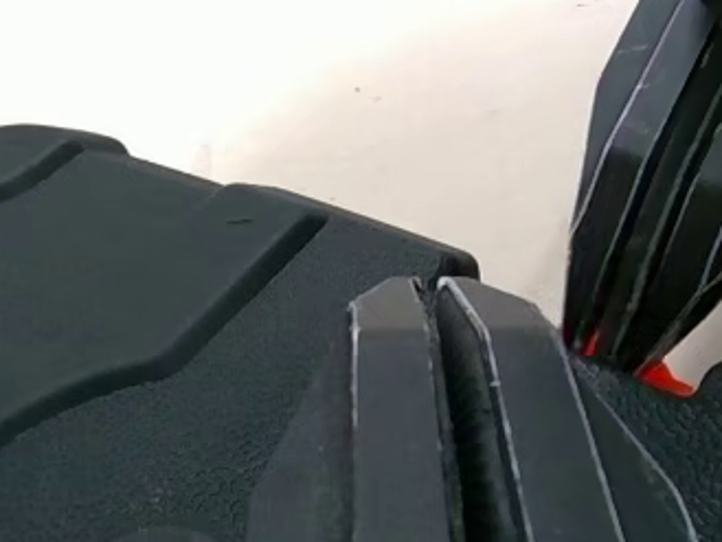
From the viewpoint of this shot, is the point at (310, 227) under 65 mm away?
nope
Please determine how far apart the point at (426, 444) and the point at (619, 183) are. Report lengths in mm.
77 mm
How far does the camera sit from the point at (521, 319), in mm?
79 mm
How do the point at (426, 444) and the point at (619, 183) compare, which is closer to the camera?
the point at (426, 444)
